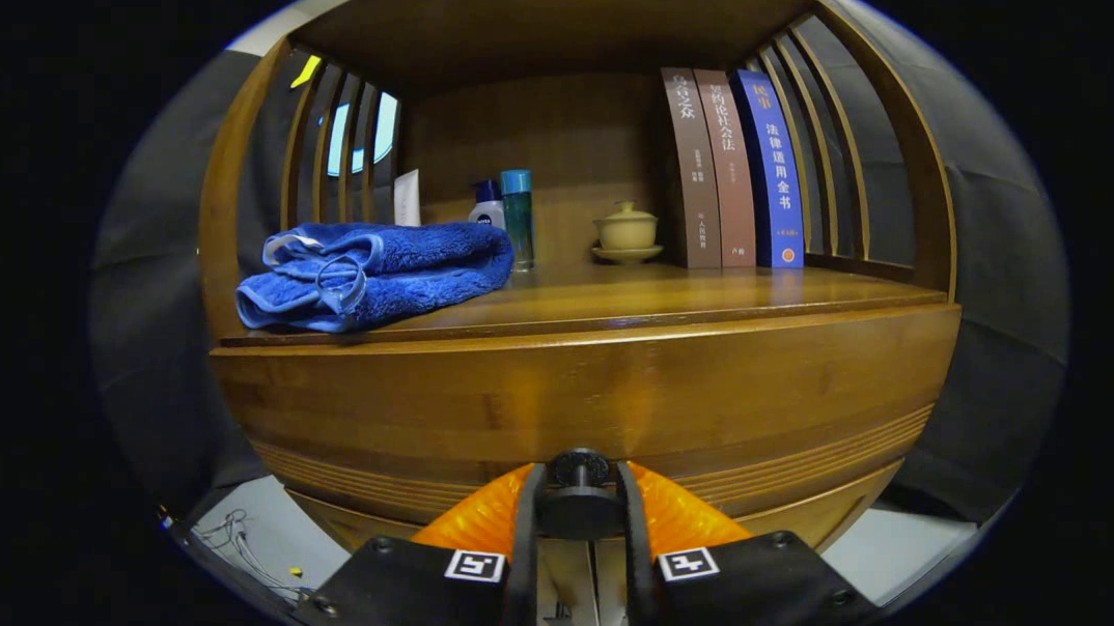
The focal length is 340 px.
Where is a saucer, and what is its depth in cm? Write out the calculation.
Pixel: (628, 256)
Edges: (595, 255), (657, 254)
Apparent size = sqrt((657 - 595)^2 + (255 - 254)^2) = 62 px
True size: about 7.3 cm
Distance from the camera = focal length * true size / apparent size = 340 * 7.3 / 62 = 40.0 cm
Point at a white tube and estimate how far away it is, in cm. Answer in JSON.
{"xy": [409, 198], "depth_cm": 36.8}
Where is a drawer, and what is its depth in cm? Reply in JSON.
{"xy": [586, 397], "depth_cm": 12.4}
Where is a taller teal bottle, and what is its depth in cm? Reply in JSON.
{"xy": [518, 219], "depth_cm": 38.4}
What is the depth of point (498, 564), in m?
0.060
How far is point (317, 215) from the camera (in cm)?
25.5
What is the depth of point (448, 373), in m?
0.124
